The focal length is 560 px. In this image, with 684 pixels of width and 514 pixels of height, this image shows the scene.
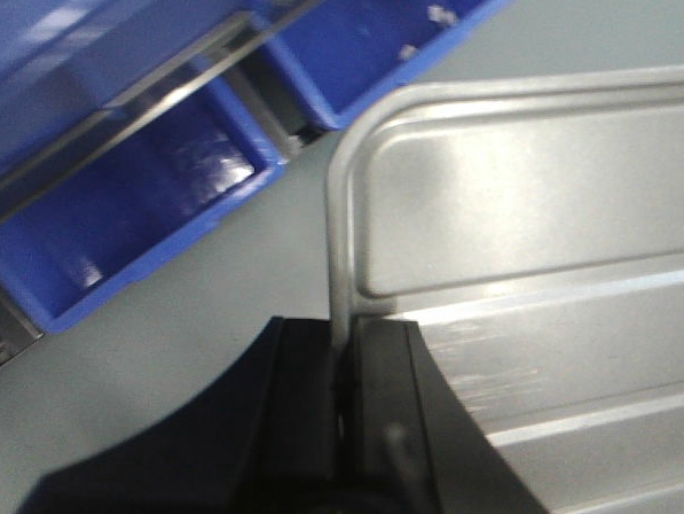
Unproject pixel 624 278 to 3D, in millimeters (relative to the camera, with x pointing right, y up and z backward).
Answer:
(72, -5, -146)

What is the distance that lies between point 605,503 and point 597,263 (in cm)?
8.2

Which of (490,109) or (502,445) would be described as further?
(502,445)

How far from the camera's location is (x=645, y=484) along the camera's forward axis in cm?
18.1

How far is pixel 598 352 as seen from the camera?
6.04 inches

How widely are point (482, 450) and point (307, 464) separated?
0.023 meters

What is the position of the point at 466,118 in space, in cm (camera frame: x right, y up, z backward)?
(2.7, 3.0, -12.1)

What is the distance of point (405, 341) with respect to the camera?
10.6 cm

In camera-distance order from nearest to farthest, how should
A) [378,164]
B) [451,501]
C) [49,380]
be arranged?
[451,501]
[378,164]
[49,380]

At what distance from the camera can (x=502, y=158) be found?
126mm

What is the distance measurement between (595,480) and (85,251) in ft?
2.704

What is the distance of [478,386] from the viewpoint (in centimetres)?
15.0

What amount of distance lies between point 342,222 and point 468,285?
39 millimetres

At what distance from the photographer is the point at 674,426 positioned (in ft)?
0.566

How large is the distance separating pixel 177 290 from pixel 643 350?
84.8 cm

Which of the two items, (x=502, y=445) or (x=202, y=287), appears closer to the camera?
(x=502, y=445)

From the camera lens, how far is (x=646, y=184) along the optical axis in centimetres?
13.7

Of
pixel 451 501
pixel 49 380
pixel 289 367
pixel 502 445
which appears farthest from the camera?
pixel 49 380

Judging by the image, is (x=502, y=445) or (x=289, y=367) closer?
(x=289, y=367)

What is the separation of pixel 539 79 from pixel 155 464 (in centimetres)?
10.2

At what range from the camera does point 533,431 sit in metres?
0.158

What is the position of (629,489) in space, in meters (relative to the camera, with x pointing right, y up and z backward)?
(0.088, -0.071, -0.178)

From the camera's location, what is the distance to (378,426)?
82 millimetres
